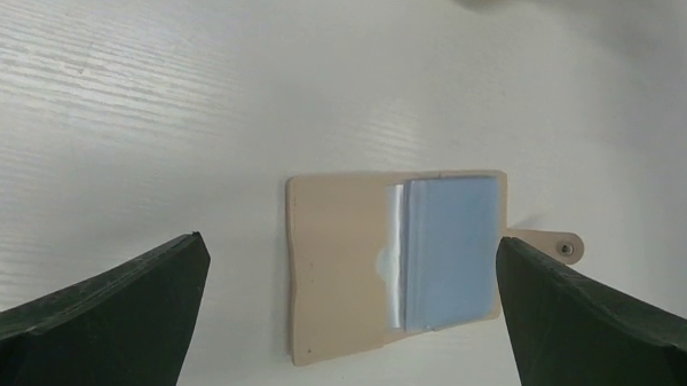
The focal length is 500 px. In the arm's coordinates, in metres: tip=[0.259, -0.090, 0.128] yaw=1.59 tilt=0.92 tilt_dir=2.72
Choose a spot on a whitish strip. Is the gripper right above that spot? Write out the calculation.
Whitish strip: pixel (393, 253)
Spot straight below the gripper: (243, 203)
Error right in the picture ≈ 0.090 m
Error up in the picture ≈ -0.036 m
Picture right, in the arm's axes = (cos(yaw), sin(yaw)) = (cos(1.59), sin(1.59)) = (-0.019, 1.000)
Picture up, in the arm's axes = (-sin(yaw), cos(yaw)) = (-1.000, -0.019)
Move = error right × picture right + error up × picture up = 0.090 × (-0.019, 1.000) + (-0.036) × (-1.000, -0.019) = (0.034, 0.091) m
New position = tip + move = (0.259, -0.090) + (0.034, 0.091) = (0.293, 0.001) m
Length of the move = √(0.034² + 0.091²) = 0.097 m
Lined up (within 0.02 m)? 0.097 ≥ 0.02, so no
